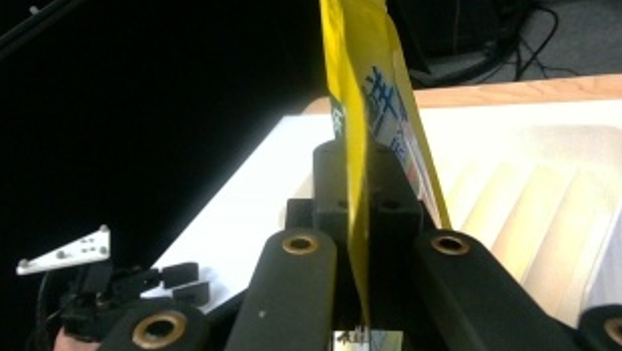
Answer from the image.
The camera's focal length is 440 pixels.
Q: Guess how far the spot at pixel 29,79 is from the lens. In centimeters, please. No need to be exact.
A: approx. 101 centimeters
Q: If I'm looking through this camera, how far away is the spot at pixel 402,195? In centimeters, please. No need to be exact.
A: approx. 8 centimeters
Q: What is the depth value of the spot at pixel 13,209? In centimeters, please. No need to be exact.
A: approx. 100 centimeters
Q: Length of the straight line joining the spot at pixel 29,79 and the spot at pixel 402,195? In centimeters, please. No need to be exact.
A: approx. 118 centimeters
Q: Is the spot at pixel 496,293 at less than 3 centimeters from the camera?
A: no
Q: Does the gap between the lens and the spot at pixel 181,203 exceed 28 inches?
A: yes
